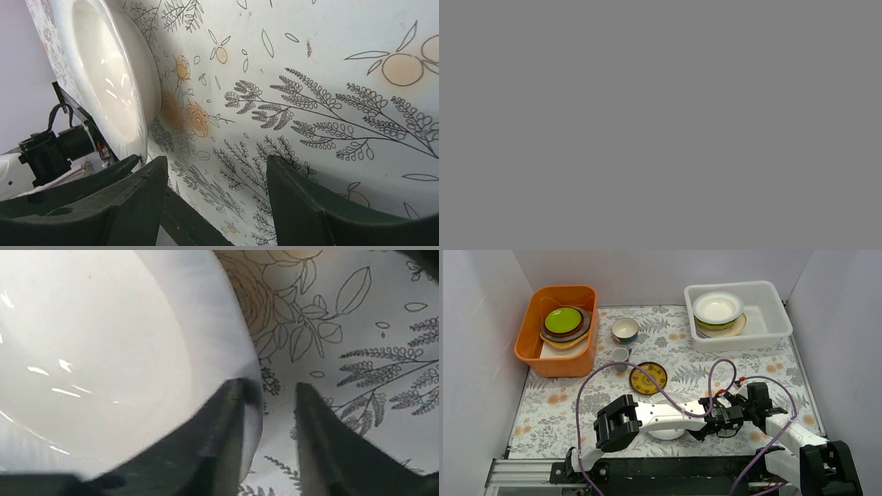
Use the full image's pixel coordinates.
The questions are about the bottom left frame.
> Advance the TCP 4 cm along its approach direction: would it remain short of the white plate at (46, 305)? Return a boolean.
true
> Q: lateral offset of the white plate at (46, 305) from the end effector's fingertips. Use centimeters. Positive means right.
-9
